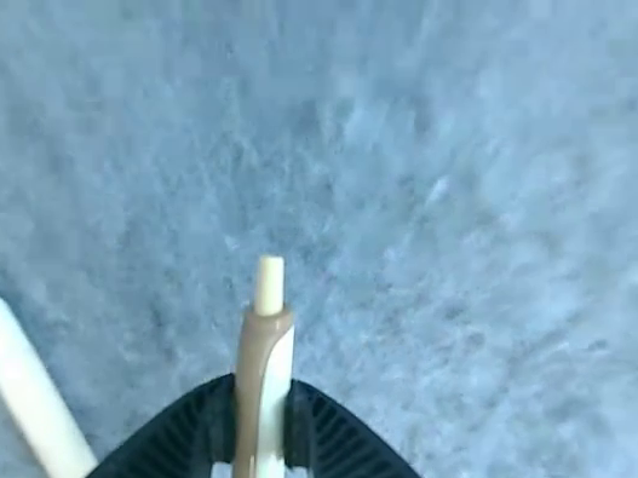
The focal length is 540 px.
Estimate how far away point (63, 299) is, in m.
0.15
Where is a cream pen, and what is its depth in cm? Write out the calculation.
Pixel: (263, 369)
Edge pixels: (236, 417), (282, 420)
Apparent span = √((282 - 236)² + (420 - 417)²) = 46 px
Physical span ≈ 1.0 cm
Depth = focal length × physical span / apparent span = 540 × 1.0 / 46 = 11.7 cm
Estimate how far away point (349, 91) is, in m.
0.14
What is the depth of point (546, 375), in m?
0.16
